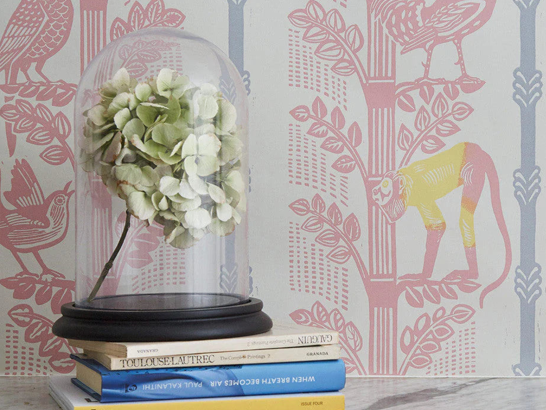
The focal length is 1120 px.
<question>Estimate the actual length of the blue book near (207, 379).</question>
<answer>about 22.2 cm</answer>
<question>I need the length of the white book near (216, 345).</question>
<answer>about 22.1 cm</answer>
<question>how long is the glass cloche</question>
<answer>about 27.1 cm</answer>
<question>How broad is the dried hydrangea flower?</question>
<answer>about 16.7 cm</answer>
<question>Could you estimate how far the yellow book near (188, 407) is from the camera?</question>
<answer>about 91.1 cm</answer>
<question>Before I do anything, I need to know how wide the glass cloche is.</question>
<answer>about 14.8 cm</answer>
